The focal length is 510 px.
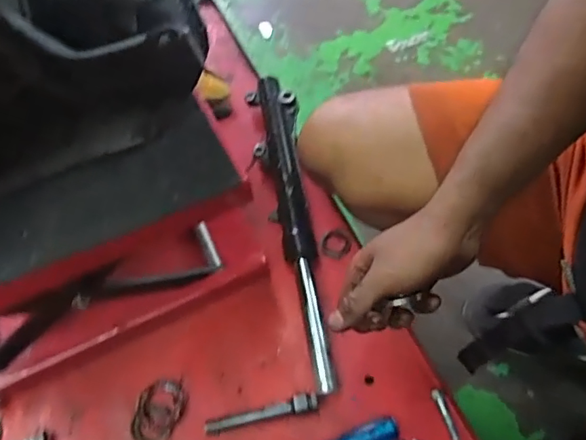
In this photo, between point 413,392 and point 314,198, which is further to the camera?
point 314,198

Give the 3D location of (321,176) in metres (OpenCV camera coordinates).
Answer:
(0.034, -0.051, 0.596)

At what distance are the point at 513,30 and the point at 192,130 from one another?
824 mm

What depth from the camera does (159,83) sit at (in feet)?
1.510

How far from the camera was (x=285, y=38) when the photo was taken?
1.032 meters

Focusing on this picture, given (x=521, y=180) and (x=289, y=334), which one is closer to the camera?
(x=521, y=180)

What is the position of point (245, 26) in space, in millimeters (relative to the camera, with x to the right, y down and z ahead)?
(-100, -410, 1074)

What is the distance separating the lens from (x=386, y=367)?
0.576 m

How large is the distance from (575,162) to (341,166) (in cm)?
23.0

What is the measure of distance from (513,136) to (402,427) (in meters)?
0.340

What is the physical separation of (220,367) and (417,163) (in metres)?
0.321

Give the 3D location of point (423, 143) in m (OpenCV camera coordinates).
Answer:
(0.134, -0.078, 0.519)

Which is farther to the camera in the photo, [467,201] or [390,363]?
[390,363]

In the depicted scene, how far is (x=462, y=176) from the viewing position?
38.1cm

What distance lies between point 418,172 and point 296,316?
0.762 ft

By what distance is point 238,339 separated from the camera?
60.8 cm

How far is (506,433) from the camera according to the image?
2.200 feet

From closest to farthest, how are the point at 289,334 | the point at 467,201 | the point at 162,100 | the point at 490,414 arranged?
1. the point at 467,201
2. the point at 162,100
3. the point at 289,334
4. the point at 490,414

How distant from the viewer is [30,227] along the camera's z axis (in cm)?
43.2

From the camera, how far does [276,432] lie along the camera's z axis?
21.31 inches

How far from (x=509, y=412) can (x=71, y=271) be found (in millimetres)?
584

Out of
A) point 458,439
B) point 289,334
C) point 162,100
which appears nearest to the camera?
point 162,100

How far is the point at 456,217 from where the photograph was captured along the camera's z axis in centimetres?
37.9
